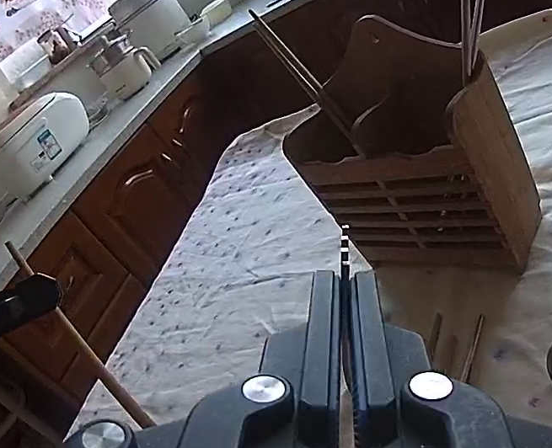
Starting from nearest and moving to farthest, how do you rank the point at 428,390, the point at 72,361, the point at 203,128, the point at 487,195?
the point at 428,390, the point at 487,195, the point at 72,361, the point at 203,128

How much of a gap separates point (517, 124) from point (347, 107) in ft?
0.600

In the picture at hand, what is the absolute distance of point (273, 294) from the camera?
1.615 feet

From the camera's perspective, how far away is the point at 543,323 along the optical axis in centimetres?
29.2

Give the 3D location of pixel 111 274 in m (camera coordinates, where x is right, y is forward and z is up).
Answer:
(-0.413, 1.261, -0.135)

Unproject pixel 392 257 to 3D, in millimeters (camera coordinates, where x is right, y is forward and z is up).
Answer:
(93, 412, -28)

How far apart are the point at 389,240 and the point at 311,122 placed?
10.9 cm

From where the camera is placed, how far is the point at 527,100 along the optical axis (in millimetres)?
464

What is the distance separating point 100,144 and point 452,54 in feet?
4.034

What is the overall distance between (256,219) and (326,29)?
3.159 feet

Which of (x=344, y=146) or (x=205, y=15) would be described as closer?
(x=344, y=146)

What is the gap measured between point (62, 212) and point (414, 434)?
48.27 inches

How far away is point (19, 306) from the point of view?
21.9cm

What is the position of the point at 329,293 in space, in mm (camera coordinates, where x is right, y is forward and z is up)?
(12, 116, -16)

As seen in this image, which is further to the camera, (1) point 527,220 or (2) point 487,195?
(1) point 527,220

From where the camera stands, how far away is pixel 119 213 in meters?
1.308

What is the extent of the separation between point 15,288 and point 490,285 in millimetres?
298

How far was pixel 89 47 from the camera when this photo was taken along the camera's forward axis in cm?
190.0

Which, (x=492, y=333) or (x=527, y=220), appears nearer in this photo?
(x=492, y=333)

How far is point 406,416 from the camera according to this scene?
0.080m

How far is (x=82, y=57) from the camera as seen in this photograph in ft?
6.134

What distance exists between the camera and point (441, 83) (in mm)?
323

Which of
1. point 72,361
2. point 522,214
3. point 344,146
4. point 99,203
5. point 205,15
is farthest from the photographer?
point 205,15
